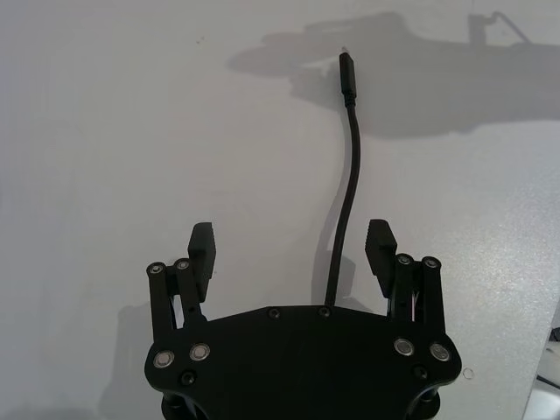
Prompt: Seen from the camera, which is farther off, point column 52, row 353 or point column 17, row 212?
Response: I think point column 17, row 212.

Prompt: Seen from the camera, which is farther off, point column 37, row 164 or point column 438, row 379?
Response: I think point column 37, row 164.

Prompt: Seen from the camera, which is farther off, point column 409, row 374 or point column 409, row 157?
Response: I think point column 409, row 157.

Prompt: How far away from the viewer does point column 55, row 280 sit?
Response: 8.5 inches from the camera.

